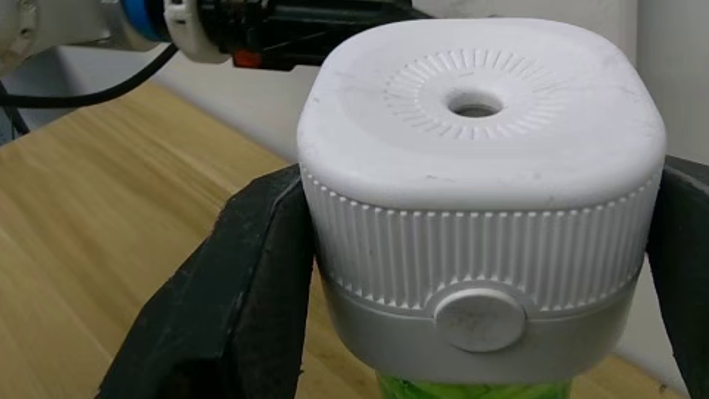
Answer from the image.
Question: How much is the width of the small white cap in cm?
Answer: 4.8 centimetres

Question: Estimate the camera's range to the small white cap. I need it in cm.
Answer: 7.5 centimetres

